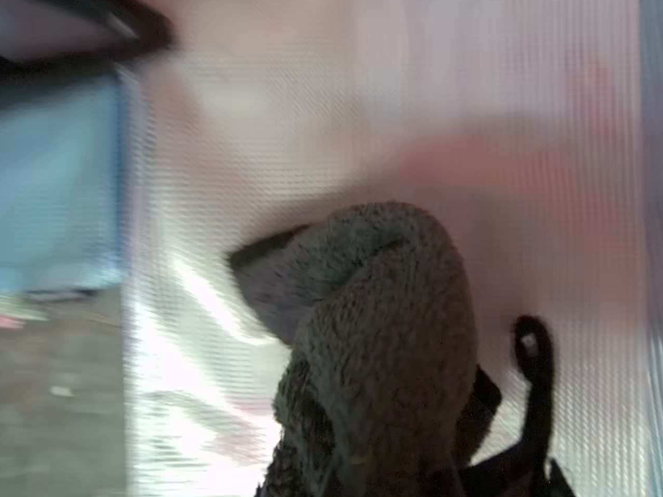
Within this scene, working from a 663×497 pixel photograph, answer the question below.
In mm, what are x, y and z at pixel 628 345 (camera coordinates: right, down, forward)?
(136, 42, 143)

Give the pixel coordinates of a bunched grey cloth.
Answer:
(375, 308)

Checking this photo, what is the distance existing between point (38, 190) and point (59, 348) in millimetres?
76

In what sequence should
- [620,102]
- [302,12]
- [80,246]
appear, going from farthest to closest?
1. [80,246]
2. [302,12]
3. [620,102]

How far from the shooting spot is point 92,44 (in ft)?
0.51

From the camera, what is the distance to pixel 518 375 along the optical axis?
0.509 feet

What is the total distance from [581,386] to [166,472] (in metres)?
0.21

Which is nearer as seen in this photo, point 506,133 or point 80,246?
point 506,133

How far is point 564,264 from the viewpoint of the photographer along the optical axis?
0.486ft

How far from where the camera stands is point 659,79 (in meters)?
0.14

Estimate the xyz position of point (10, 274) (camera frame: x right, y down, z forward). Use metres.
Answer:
(-0.161, 0.012, 0.215)

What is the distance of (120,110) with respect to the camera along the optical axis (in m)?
0.20

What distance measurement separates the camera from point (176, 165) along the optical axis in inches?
7.51

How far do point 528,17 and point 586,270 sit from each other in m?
0.12

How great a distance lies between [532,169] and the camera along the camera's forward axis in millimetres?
150

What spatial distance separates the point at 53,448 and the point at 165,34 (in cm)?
20.1

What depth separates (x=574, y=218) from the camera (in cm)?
14.6

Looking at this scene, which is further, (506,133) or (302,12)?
(302,12)
